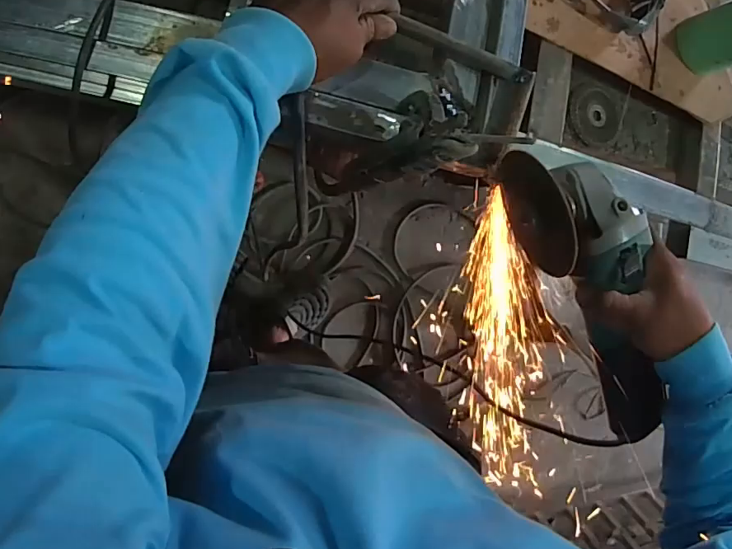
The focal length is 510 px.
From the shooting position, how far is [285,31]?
0.966 ft

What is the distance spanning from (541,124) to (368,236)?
0.733 metres

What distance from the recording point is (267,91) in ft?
0.949

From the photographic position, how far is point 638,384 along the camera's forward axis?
14.60 inches

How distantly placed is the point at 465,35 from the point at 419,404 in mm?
351

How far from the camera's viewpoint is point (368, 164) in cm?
40.0

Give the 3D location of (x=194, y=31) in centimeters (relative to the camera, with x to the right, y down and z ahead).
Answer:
(-13.7, -18.3, 34.6)

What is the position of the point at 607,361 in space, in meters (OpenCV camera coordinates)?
(0.194, 0.077, 0.379)

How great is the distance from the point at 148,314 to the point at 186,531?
0.108 m

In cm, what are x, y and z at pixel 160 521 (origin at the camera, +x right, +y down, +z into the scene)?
(-8.8, 10.9, 18.8)

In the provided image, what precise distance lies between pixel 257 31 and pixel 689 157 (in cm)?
69.0

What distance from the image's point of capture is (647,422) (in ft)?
1.244

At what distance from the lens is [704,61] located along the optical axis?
0.553 m

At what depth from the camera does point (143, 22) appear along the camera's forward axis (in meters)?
0.339

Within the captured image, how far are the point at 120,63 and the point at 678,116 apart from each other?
2.474 ft

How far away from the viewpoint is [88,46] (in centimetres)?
31.3

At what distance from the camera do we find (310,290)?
1189mm

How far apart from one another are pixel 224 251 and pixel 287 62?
0.124 m
